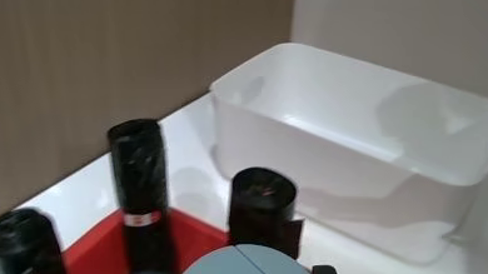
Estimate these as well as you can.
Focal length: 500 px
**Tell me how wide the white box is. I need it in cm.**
26.4 cm.

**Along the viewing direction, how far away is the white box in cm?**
65.9 cm.

